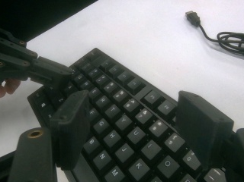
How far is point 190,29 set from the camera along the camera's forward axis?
27.1 cm

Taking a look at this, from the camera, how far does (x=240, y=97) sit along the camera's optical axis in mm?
180

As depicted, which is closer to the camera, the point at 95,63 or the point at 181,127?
the point at 181,127

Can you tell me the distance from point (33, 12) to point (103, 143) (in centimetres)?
40.0

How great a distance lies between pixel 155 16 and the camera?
31.9 cm

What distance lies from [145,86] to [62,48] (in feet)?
0.672

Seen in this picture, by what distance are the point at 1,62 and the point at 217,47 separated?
0.859ft

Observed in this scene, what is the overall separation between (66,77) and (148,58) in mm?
122

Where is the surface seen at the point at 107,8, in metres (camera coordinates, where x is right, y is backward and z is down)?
(-0.033, -0.386, -0.196)

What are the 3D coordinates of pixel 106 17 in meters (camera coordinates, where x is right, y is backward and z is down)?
(-0.034, -0.358, -0.160)

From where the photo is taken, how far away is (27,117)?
226mm

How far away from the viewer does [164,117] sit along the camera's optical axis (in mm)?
162

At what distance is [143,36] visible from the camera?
0.287 metres

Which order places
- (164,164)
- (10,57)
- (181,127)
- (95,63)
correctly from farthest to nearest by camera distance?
1. (95,63)
2. (10,57)
3. (164,164)
4. (181,127)

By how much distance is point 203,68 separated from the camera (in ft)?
0.709

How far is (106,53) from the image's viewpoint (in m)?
0.278

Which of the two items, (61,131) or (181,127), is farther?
(181,127)
